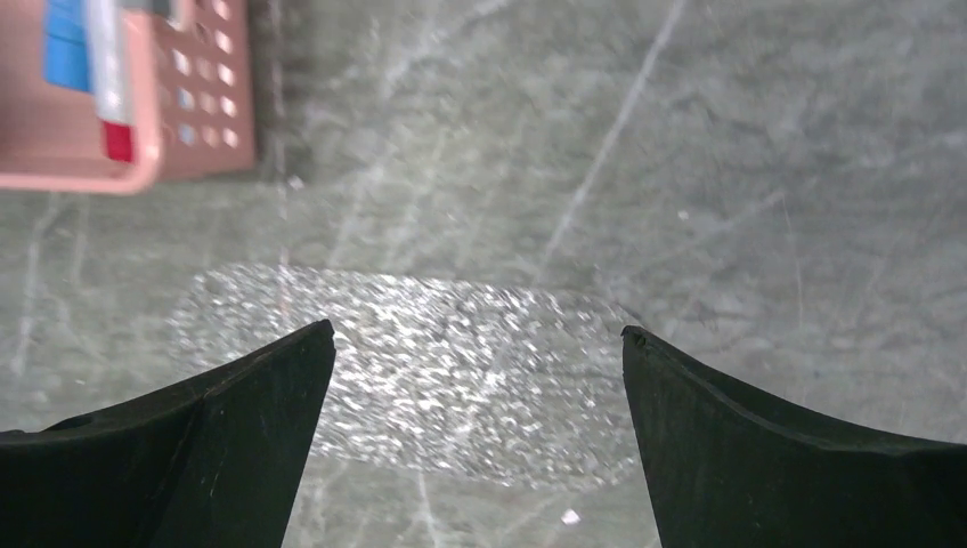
Prompt: is the gripper right of the basket at pixel (189, 79)
Response: Yes

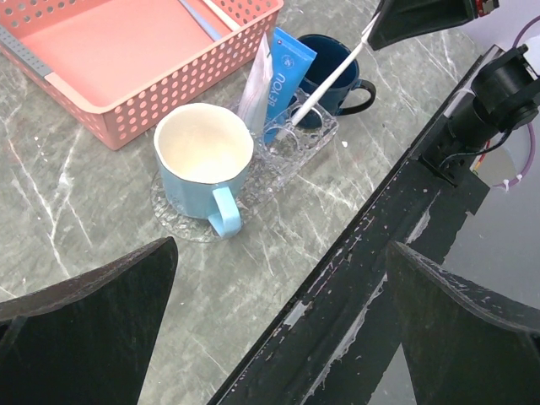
Prompt: is the gripper right of the tray at pixel (279, 159)
Response: Yes

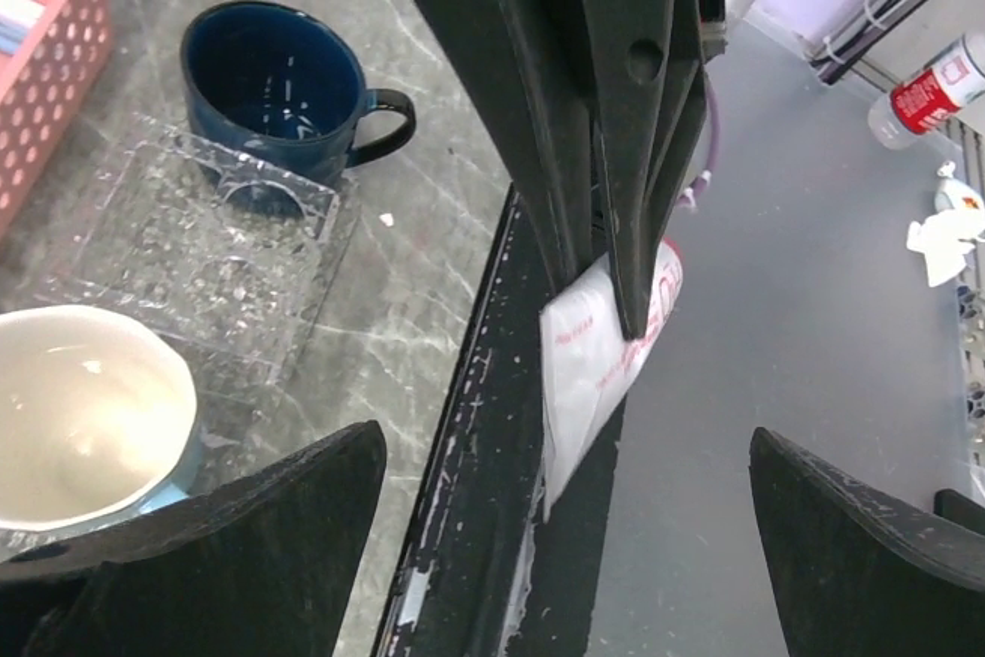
Prompt: is the gripper right of the basket at pixel (32, 86)
Response: Yes

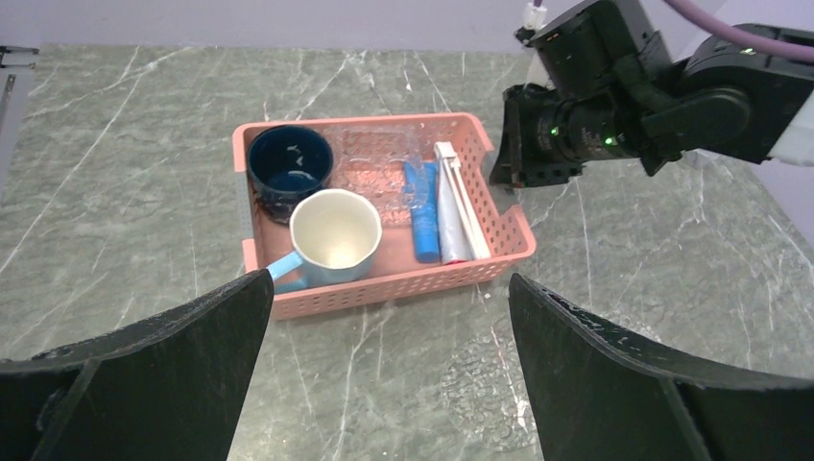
Prompt: is the gripper right of the dark blue mug at pixel (289, 149)
Response: Yes

